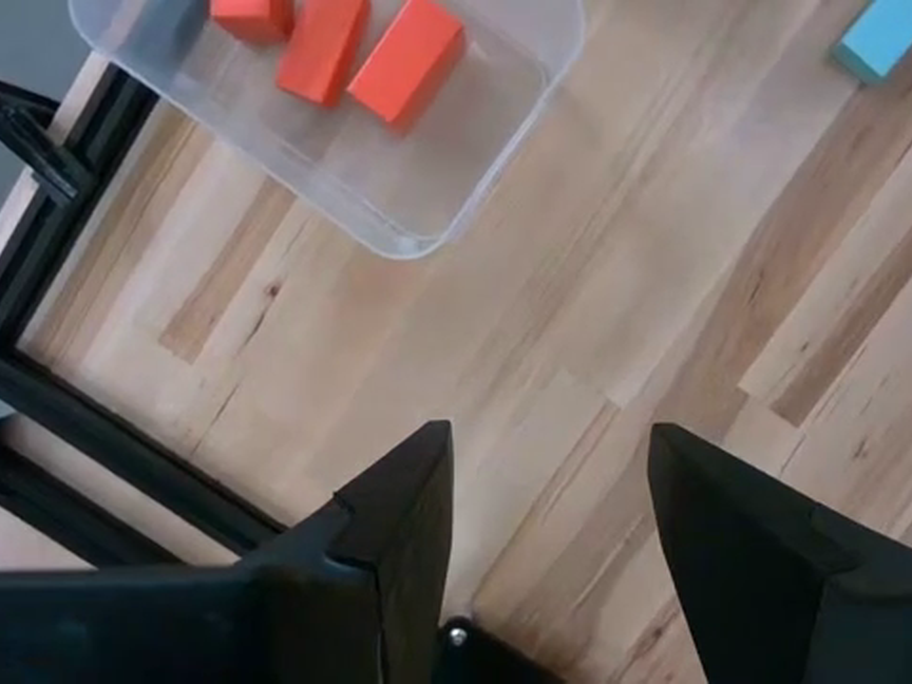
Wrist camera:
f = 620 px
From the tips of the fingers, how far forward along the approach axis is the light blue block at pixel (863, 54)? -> 0.252 metres.
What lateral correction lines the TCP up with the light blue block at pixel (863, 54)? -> 0.171 metres right.
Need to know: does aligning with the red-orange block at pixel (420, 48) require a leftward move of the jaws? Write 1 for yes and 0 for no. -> 1
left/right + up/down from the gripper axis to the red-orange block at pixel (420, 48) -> 0.056 metres left; 0.091 metres up.
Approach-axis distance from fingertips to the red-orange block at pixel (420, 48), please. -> 0.239 metres.
